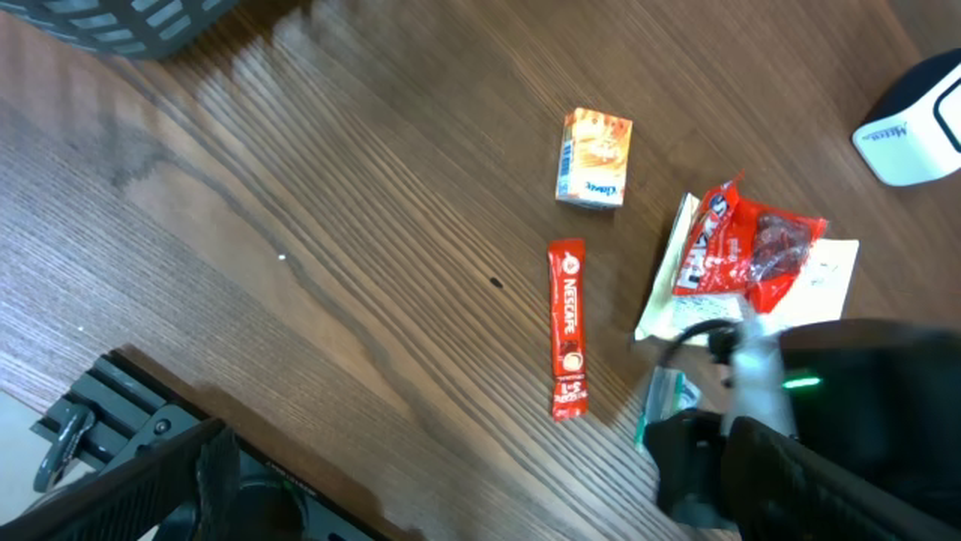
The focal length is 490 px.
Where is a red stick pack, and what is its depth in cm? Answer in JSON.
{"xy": [565, 250], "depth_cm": 41.4}
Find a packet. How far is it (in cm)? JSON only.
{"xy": [753, 239], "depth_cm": 39.5}
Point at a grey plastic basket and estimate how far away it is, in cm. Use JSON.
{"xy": [138, 29], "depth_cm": 26.8}
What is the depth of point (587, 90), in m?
0.424
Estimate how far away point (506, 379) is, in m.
0.413
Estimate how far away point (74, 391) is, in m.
0.312
